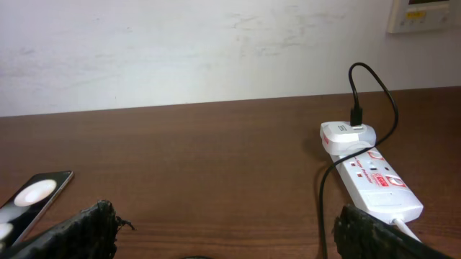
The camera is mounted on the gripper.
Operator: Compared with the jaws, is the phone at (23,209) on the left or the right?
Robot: Left!
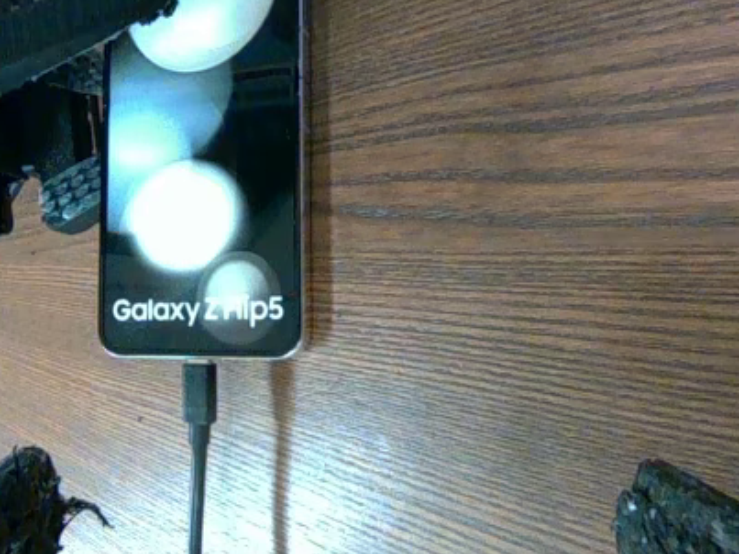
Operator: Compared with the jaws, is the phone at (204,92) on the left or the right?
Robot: Left!
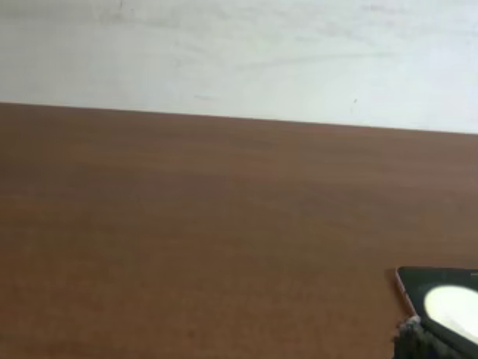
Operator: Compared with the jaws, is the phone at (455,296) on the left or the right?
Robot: Right!
